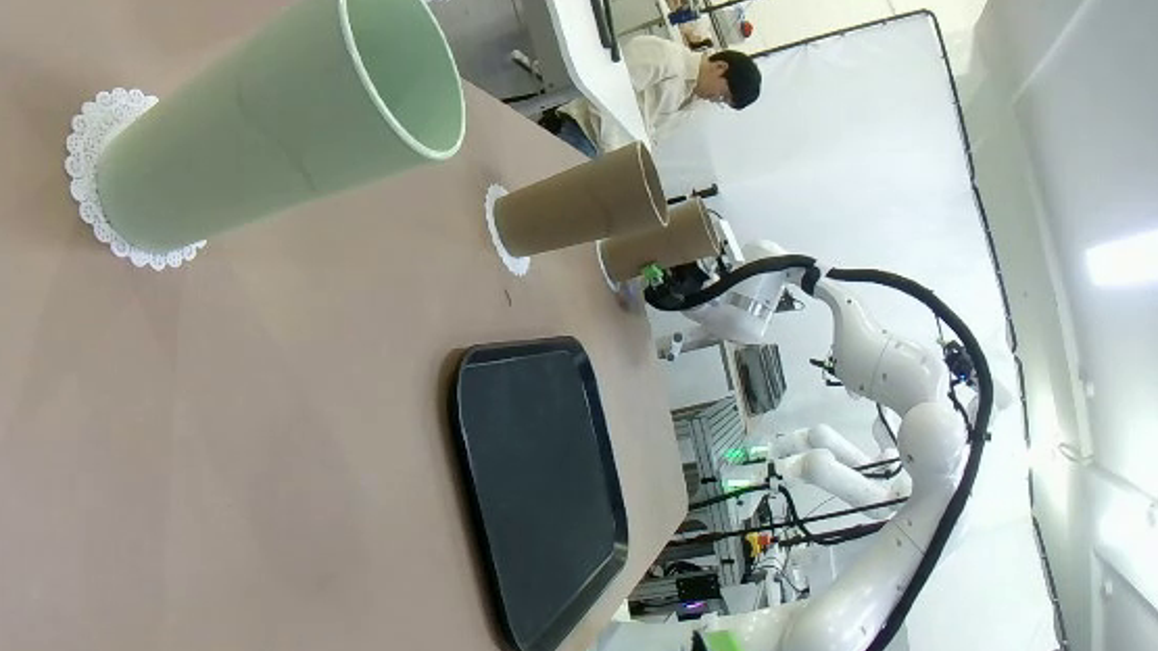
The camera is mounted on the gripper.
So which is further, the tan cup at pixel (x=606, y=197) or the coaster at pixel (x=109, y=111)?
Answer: the tan cup
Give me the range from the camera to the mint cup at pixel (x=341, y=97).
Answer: approximately 24.2 cm
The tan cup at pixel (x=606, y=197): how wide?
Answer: approximately 7.4 cm
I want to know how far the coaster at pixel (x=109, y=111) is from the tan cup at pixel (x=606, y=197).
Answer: approximately 48.3 cm
